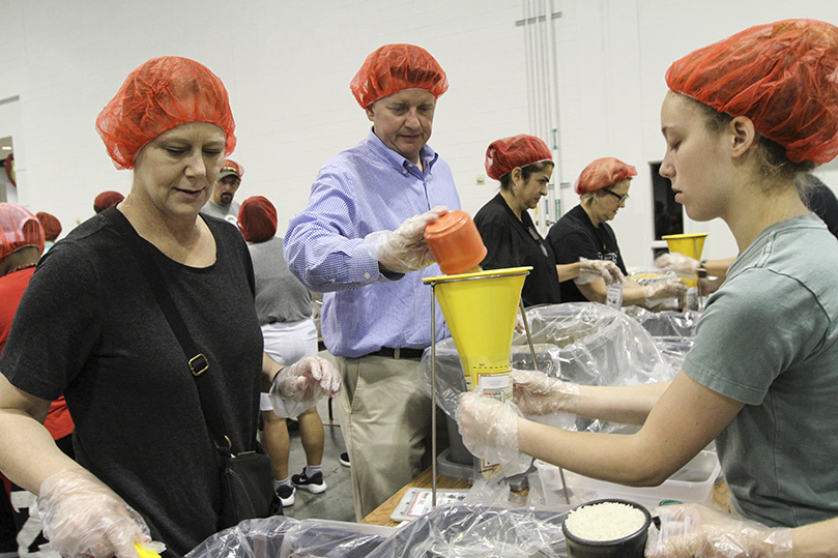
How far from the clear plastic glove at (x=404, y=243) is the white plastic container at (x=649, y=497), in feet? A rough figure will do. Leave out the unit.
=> 2
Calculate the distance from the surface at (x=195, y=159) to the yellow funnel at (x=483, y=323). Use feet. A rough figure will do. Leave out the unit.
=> 2
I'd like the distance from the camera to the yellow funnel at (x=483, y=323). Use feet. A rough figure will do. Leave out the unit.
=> 4
